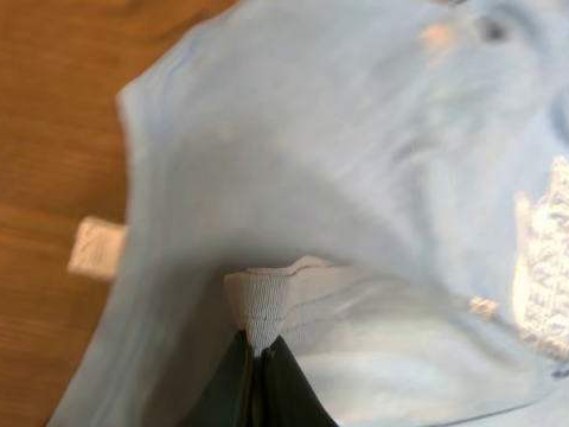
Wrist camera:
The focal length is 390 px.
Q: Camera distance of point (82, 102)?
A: 190 mm
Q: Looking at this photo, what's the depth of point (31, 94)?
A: 186 mm
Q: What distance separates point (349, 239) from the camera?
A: 212 mm
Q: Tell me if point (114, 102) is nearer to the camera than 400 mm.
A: yes
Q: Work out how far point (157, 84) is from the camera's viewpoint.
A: 196 mm
